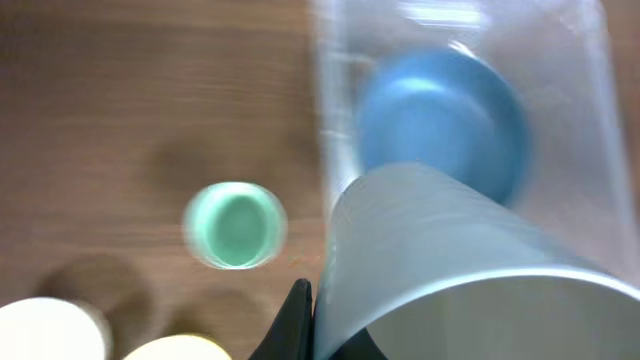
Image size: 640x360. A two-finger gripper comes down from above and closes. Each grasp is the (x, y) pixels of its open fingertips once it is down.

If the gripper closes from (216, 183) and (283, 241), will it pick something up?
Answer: Yes

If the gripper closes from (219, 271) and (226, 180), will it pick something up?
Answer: Yes

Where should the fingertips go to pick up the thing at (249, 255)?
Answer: [[191, 237], [282, 235]]

